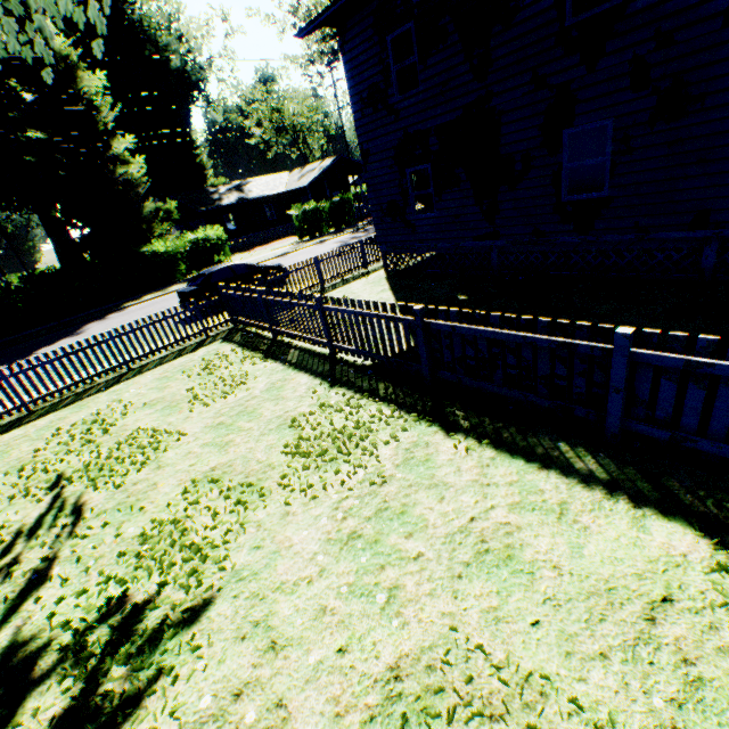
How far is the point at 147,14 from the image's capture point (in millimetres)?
38312

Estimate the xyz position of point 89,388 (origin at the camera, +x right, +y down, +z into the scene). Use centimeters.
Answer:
(-780, 69, 1034)

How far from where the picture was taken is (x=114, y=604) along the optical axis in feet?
13.2

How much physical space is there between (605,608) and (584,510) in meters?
0.99

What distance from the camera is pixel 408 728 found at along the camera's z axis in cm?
261

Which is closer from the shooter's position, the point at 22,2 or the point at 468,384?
the point at 468,384

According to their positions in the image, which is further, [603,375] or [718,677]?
[603,375]

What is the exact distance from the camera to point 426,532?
398 cm

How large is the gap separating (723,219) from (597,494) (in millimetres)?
7313

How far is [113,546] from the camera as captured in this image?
4789 millimetres

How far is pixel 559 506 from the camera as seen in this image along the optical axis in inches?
154

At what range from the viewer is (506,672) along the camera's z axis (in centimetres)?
277

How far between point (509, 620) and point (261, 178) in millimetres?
50699

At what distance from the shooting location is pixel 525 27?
27.2ft

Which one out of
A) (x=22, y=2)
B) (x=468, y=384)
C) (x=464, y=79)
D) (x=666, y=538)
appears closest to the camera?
(x=666, y=538)

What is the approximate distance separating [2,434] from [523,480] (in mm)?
11532

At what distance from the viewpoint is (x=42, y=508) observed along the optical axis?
19.2 ft

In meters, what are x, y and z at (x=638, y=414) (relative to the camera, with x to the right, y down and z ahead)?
(3.19, 0.58, 4.25)

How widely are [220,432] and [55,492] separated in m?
2.78

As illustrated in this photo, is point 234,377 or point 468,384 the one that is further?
point 234,377

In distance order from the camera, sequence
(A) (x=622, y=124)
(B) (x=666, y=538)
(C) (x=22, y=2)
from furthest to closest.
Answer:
(C) (x=22, y=2) > (A) (x=622, y=124) > (B) (x=666, y=538)

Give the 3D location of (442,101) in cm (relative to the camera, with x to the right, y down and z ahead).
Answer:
(222, -748, 1039)

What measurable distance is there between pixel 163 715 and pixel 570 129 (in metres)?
12.0
